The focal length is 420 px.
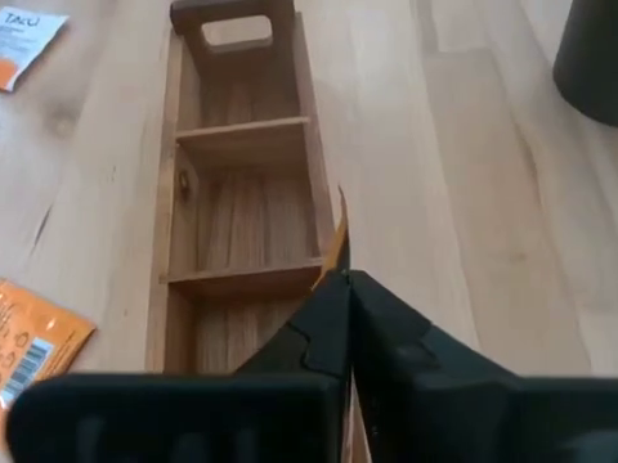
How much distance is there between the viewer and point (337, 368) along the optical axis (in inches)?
2.38

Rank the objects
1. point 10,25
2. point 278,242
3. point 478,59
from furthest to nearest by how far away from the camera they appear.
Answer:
point 10,25
point 478,59
point 278,242

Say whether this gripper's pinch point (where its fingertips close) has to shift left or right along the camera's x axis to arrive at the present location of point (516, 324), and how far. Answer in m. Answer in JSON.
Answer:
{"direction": "right", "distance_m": 0.092}

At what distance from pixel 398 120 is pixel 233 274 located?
0.511 ft

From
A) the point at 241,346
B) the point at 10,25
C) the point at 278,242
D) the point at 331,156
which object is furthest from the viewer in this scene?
the point at 10,25

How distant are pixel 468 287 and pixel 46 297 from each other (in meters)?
0.225

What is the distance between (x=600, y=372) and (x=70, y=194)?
303 mm

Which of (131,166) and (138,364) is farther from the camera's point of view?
(131,166)

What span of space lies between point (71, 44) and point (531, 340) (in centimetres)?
37.4

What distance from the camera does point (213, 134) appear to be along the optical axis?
20.7 centimetres

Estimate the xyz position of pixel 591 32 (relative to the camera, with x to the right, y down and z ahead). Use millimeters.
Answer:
(152, -107, 223)

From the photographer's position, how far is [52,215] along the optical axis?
0.816 ft

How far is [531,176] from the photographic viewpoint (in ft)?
0.790

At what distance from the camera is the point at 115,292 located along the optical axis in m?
0.223

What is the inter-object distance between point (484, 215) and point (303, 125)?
11.2 cm

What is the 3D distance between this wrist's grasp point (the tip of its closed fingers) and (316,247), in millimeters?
110

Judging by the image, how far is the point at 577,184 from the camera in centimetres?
23.7

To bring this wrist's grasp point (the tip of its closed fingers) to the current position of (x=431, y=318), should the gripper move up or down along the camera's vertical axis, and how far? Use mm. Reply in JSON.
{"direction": "down", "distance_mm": 25}

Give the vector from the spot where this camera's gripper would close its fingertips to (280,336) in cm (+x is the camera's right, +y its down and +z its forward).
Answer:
(-1.4, -0.1, -3.9)

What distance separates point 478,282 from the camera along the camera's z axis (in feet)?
0.702

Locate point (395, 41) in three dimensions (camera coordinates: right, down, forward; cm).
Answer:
(6.2, -13.7, 29.9)

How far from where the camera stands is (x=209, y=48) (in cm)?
25.3

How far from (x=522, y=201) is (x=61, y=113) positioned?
0.305 meters

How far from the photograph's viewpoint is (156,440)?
0.034m

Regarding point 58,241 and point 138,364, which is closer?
point 138,364

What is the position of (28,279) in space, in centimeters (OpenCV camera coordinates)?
(-15.8, 2.7, 23.0)

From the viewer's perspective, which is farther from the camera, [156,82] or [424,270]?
[156,82]
